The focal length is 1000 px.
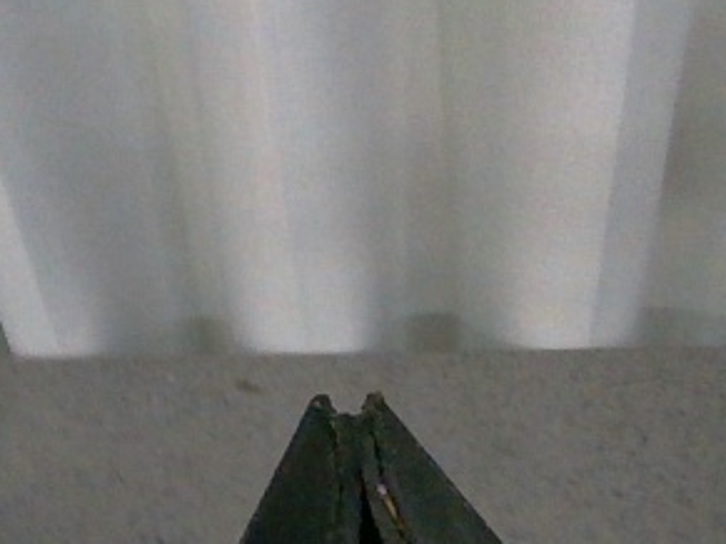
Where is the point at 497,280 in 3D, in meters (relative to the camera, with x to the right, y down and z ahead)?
(0.068, 0.004, 0.525)

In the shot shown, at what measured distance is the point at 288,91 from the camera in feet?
1.526

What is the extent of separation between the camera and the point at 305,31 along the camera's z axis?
0.449m

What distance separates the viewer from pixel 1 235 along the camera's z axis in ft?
1.636

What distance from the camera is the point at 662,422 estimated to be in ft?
1.678

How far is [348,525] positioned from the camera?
0.081 meters

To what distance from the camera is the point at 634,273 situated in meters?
0.557

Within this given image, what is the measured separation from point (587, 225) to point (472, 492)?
0.147 metres

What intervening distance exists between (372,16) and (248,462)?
0.226 m

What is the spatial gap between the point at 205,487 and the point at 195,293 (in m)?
0.104

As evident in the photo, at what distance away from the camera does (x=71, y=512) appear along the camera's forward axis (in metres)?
0.478

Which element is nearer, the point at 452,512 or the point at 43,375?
the point at 452,512

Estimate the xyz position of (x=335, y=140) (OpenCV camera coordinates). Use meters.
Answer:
(-0.014, -0.064, 0.486)

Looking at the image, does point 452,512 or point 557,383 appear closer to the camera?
point 452,512

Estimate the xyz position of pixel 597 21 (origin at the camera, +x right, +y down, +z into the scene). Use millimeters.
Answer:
(102, -111, 448)

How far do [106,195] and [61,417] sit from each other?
0.129 metres

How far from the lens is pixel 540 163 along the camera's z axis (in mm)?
478

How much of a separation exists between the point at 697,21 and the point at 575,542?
0.246 metres

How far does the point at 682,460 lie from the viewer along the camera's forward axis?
1.608 ft

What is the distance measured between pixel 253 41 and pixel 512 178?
0.139 m
